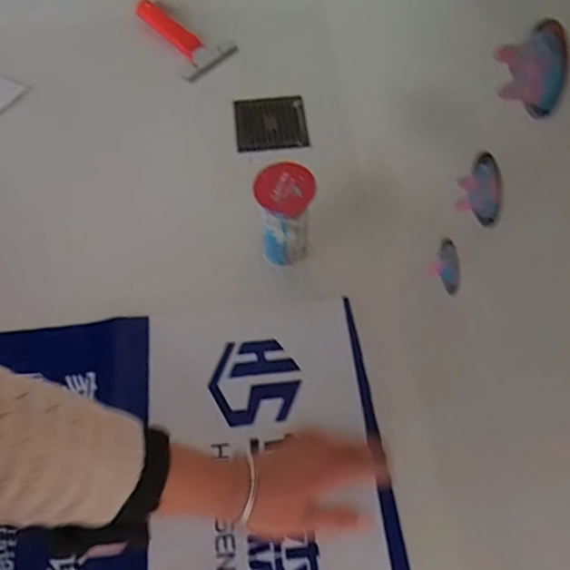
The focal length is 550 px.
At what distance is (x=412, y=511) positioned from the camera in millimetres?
554

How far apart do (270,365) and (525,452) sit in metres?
0.271

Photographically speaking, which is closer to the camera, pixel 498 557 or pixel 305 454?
pixel 305 454

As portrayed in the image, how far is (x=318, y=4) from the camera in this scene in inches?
29.56

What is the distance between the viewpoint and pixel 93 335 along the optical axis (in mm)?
585

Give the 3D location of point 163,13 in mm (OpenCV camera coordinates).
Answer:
(-181, -406, 825)

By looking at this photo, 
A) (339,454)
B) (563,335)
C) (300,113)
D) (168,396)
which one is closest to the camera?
(339,454)

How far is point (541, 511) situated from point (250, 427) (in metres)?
0.301

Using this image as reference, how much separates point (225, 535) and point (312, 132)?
491mm

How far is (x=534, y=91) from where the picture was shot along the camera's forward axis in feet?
0.881

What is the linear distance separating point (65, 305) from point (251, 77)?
431mm

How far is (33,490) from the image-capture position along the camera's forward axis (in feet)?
1.064

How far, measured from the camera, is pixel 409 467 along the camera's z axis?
1.818 feet

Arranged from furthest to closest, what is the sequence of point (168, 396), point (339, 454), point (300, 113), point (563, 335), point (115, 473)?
point (300, 113)
point (168, 396)
point (563, 335)
point (339, 454)
point (115, 473)

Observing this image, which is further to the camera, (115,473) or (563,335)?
(563,335)

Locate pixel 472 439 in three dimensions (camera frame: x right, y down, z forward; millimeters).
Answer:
(188, 156, 555)

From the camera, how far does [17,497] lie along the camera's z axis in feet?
1.057

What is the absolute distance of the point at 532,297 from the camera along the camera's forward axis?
1.752 ft

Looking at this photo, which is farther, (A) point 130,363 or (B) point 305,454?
(A) point 130,363

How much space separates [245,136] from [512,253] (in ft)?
1.274

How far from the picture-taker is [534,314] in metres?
0.539

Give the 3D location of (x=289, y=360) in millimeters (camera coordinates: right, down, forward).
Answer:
(4, 80, 583)

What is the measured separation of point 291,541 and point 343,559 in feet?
0.158
